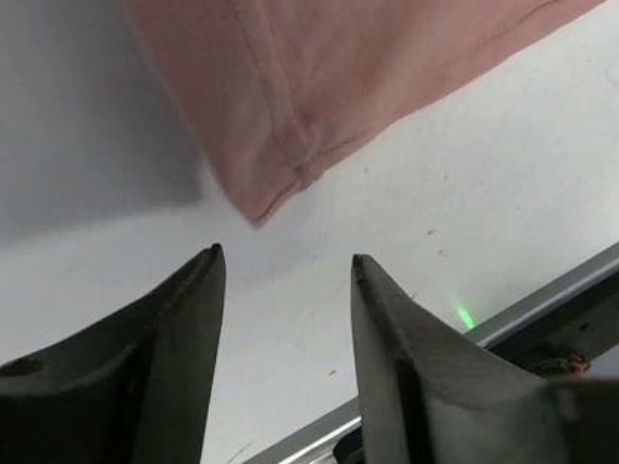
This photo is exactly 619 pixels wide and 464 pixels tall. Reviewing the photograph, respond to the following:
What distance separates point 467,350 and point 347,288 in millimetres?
135

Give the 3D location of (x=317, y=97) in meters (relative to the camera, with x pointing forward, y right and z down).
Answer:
(0.154, 0.002, -0.036)

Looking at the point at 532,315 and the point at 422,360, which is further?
the point at 532,315

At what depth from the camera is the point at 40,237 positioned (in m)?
0.15

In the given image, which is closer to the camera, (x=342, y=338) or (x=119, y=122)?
(x=119, y=122)

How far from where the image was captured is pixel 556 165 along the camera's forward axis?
0.23 meters

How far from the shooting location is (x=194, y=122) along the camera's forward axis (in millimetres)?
143

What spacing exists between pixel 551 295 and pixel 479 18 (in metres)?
0.18

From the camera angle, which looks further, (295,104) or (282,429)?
(282,429)

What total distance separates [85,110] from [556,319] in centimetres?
26.4

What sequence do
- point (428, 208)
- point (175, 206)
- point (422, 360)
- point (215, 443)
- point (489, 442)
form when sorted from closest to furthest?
point (489, 442) < point (422, 360) < point (175, 206) < point (428, 208) < point (215, 443)

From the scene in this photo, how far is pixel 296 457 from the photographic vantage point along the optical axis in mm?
297

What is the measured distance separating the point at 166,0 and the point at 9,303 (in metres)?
0.09

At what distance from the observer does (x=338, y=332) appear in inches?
9.49

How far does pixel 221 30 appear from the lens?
5.17 inches

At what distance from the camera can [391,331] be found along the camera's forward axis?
9.4cm

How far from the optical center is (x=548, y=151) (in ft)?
0.72

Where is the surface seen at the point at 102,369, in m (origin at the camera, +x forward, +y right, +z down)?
(0.074, -0.026, 0.017)

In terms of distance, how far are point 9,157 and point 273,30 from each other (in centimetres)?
6.8

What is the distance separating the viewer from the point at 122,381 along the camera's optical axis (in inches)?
2.92

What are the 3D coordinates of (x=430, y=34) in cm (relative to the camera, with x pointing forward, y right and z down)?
(15.8, 3.4, -5.5)

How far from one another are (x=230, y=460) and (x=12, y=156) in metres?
0.19

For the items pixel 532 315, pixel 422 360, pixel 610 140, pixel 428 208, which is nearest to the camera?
pixel 422 360
